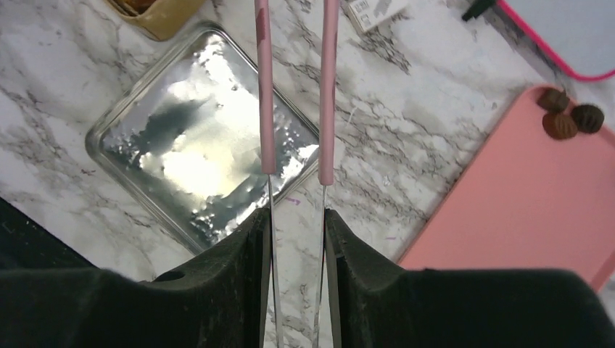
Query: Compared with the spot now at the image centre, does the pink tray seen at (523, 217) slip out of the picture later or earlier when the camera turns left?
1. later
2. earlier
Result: 2
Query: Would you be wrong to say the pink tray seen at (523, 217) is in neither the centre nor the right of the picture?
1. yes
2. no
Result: 1
